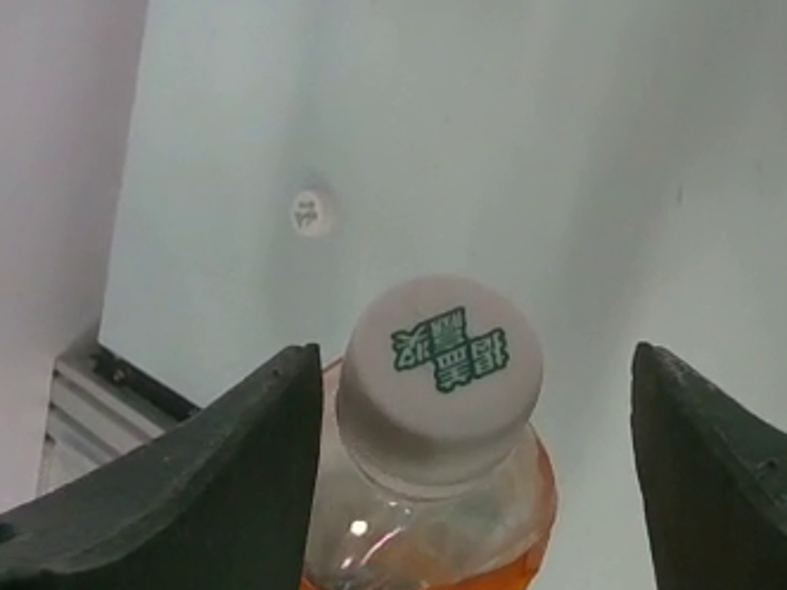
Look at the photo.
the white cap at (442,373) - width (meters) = 0.030
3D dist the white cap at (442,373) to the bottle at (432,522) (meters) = 0.030
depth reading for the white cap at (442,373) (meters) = 0.142
